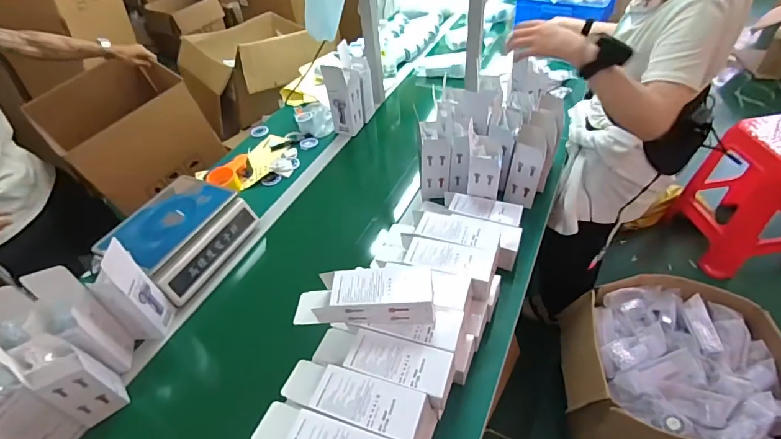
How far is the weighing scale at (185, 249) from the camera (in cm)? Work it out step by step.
Opposite edges: (92, 251), (258, 218)
Actual span ≈ 41.0 cm
Span in pixels = √((258 − 92)² + (251 − 218)²) = 169 px
Focal length ≈ 420 px
Distance = focal length × actual span ÷ span in pixels = 420 × 41.0 ÷ 169 = 101.9 cm
